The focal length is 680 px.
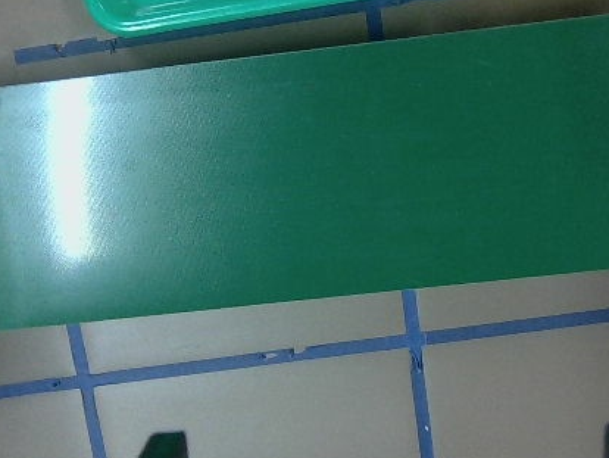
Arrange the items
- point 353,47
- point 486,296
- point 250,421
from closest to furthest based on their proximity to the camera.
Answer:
1. point 353,47
2. point 486,296
3. point 250,421

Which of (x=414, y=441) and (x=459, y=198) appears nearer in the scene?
(x=459, y=198)

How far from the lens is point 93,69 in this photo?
47.7 centimetres

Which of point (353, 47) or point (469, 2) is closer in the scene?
point (353, 47)

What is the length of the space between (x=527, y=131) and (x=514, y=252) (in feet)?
0.237

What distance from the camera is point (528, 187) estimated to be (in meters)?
0.395

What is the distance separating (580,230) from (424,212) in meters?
0.093

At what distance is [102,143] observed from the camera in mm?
415

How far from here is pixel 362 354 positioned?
49.7 cm

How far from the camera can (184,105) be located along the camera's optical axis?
40.7 cm

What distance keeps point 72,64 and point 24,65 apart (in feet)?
0.114

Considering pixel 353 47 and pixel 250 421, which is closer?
pixel 353 47

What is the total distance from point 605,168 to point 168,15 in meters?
0.290

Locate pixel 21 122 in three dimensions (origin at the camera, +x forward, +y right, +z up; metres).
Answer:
(0.418, -0.170, 0.064)

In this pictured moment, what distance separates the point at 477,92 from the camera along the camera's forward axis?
0.388 m

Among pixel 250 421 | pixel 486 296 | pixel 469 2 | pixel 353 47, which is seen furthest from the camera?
pixel 250 421

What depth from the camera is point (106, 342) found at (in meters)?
0.512

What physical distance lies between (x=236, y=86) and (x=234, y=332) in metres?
0.188

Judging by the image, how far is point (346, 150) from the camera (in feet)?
1.318

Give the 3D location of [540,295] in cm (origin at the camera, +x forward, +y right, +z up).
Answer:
(47.7, 16.8, -4.7)

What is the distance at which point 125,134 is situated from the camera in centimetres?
41.3

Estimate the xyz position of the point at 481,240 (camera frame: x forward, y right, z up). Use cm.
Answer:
(40.2, 10.6, -0.7)

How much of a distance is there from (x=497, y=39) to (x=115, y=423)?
15.17 inches
